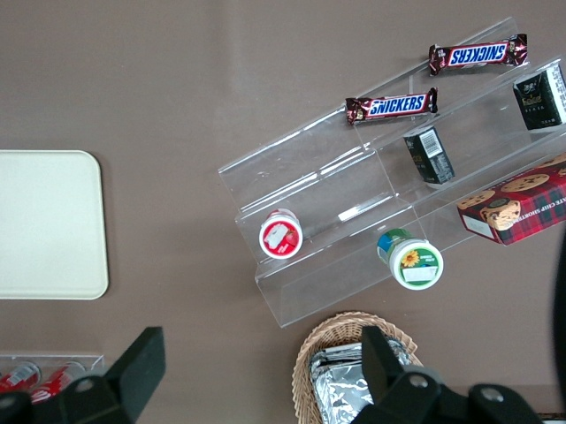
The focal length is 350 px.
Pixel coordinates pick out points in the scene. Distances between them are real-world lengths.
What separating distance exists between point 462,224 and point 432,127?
0.435ft

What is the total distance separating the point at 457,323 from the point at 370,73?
0.444 meters

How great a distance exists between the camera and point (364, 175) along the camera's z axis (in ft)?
1.856

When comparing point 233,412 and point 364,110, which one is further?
point 233,412

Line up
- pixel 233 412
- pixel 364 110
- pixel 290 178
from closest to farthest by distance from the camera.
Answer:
pixel 364 110
pixel 290 178
pixel 233 412

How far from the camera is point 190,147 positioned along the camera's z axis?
0.566m

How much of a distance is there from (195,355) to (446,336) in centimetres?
44.2

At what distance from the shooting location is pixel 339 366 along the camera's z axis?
0.539 meters

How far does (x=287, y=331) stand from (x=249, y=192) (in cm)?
25.5

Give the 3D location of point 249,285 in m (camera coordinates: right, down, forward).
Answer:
(-0.067, 0.132, 0.606)

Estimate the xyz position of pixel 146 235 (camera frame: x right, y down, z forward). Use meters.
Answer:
(-0.240, 0.044, 0.593)

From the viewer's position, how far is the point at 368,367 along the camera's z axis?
13.0 cm

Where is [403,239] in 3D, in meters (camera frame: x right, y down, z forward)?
(0.117, 0.031, 0.356)

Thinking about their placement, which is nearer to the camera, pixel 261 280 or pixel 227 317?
pixel 261 280

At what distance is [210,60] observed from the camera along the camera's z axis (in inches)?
21.48

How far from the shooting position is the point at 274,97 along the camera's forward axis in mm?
552

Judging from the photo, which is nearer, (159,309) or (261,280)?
(261,280)

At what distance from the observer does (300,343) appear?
620 millimetres

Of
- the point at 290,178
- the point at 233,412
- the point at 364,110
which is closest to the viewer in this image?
the point at 364,110

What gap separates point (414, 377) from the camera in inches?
3.98

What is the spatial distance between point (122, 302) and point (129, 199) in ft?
0.607

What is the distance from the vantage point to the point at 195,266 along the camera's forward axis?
0.600 metres

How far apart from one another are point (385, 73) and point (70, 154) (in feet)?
1.696
